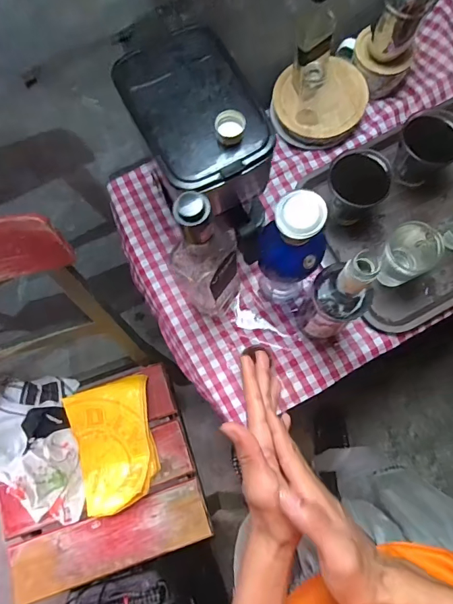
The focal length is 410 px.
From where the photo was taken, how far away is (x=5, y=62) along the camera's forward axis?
0.461 metres

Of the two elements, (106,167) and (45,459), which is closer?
(106,167)

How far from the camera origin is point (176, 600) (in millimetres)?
770

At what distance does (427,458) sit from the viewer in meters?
1.197

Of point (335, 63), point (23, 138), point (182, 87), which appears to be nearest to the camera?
point (182, 87)

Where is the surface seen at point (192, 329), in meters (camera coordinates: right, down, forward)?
(-0.054, 0.044, 0.650)

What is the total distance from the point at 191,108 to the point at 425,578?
482 mm

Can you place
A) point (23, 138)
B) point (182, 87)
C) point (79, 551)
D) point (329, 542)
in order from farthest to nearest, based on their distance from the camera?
1. point (79, 551)
2. point (23, 138)
3. point (182, 87)
4. point (329, 542)

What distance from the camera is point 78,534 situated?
32.11 inches

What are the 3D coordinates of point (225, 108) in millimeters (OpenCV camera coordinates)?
(-1, -214, 451)

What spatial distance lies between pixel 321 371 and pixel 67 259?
1.335 ft

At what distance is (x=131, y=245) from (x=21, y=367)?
81.2cm

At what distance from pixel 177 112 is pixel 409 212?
1.399 ft

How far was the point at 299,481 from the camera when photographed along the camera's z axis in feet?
1.043

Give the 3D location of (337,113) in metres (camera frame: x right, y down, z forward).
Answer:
(0.182, -0.309, 0.668)

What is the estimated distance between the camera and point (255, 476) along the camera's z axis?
0.295 m

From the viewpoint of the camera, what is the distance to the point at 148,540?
2.639ft

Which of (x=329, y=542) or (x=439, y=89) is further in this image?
(x=439, y=89)

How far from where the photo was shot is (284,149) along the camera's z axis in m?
0.705

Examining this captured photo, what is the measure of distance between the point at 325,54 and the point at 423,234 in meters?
0.306

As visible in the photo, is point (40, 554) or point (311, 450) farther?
point (311, 450)

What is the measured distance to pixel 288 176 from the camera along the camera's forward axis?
0.689 m

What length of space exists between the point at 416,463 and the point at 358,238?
2.788 feet
